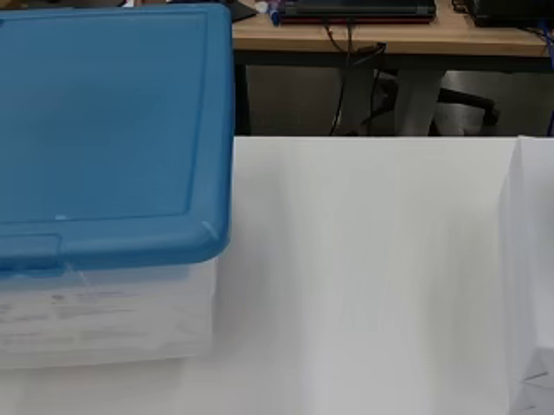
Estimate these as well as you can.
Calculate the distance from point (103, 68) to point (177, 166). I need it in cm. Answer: Point (103, 68) and point (177, 166) are 16.0 centimetres apart.
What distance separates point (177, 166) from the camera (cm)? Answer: From the viewpoint of this photo, point (177, 166) is 38.8 centimetres away.
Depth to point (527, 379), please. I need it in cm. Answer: The estimated depth of point (527, 379) from the camera is 43.0 centimetres.
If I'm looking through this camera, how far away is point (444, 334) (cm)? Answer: Seen from the camera, point (444, 334) lies at a depth of 52.6 centimetres.
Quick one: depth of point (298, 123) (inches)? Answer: The z-distance from the camera to point (298, 123) is 82.4 inches.
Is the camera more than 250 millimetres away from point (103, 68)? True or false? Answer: True
